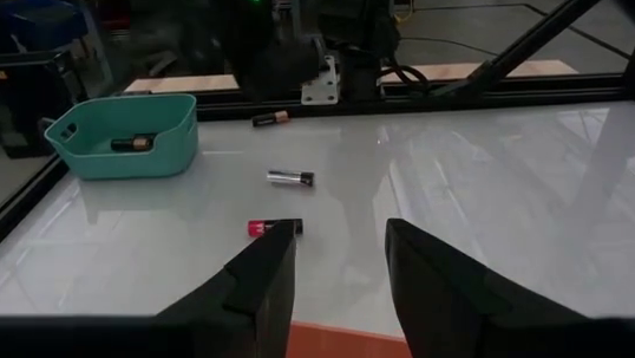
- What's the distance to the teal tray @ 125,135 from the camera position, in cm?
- 48.9 cm
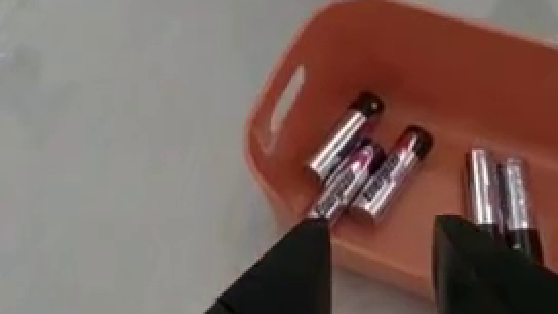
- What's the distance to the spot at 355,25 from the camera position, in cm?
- 27.6 cm
